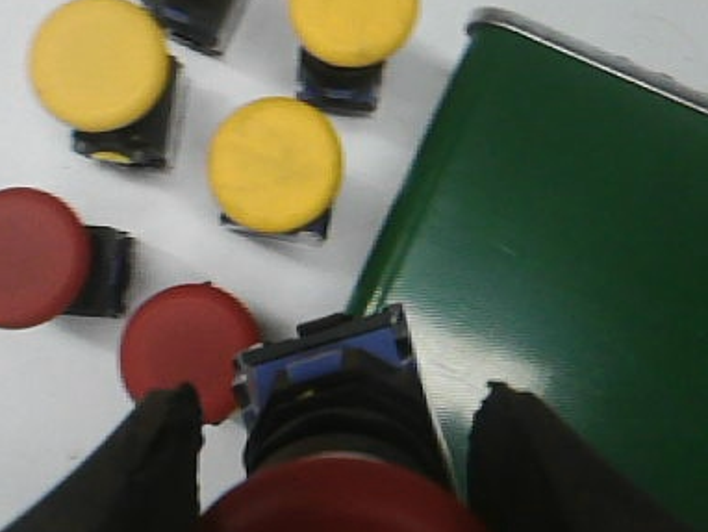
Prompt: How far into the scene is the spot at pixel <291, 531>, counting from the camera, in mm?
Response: Roughly 96 millimeters from the viewpoint.

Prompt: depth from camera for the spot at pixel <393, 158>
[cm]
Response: It's 32.7 centimeters away.

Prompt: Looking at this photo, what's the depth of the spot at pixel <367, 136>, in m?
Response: It's roughly 0.327 meters from the lens.

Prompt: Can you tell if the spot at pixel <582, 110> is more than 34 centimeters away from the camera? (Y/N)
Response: N

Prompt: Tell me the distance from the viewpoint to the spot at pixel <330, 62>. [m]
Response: About 0.259 meters.

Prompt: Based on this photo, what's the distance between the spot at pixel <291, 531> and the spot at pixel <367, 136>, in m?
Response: It's about 0.243 meters.

